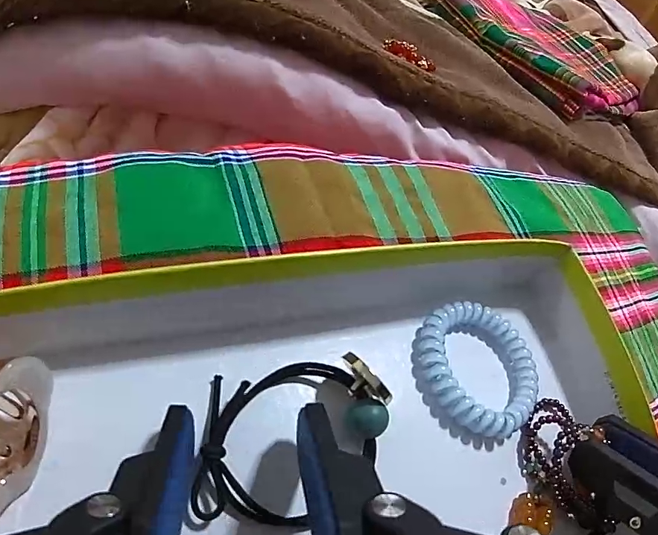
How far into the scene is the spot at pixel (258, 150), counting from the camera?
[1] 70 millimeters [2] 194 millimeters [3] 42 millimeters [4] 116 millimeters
2
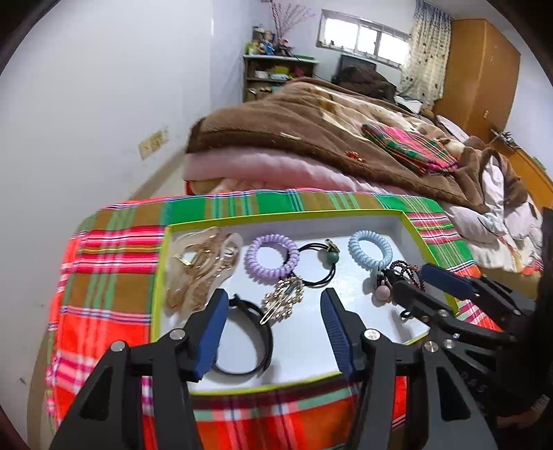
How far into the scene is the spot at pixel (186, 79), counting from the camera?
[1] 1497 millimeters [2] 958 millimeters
2
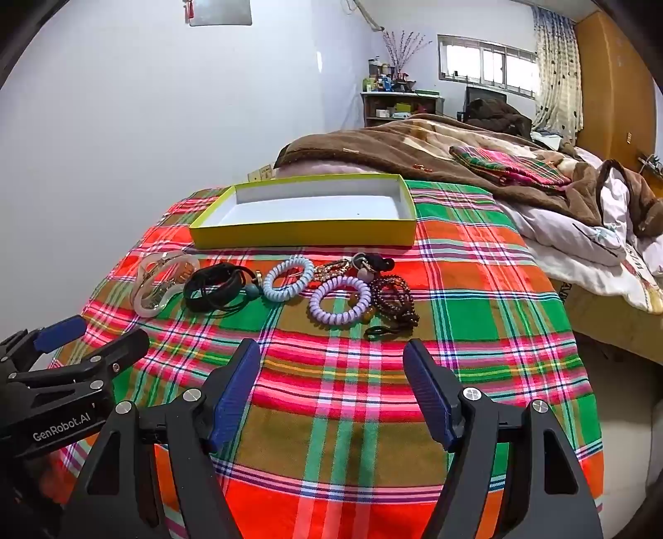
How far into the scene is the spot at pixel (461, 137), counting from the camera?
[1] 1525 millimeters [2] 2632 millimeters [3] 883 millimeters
3
